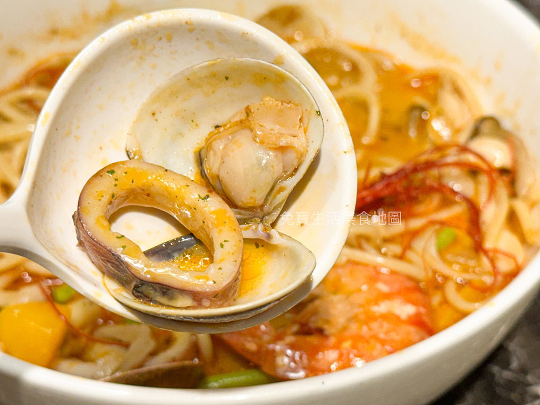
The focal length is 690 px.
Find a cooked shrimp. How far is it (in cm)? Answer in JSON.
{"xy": [339, 324], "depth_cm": 19.3}
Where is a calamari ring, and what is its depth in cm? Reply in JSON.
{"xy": [183, 210], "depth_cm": 14.9}
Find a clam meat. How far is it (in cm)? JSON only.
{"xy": [256, 157], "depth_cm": 15.3}
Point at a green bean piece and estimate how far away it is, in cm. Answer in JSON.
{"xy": [237, 379], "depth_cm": 18.6}
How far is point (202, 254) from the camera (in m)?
0.149
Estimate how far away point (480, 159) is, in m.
0.218
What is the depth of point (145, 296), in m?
0.137
